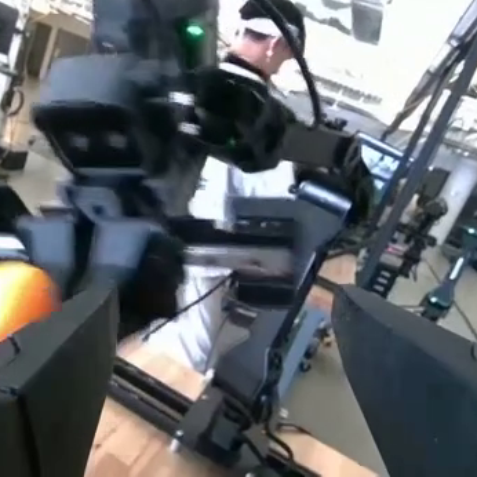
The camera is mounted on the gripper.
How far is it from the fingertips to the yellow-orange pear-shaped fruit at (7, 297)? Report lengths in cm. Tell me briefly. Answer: The yellow-orange pear-shaped fruit at (7, 297) lies roughly 7.6 centimetres from the fingertips.
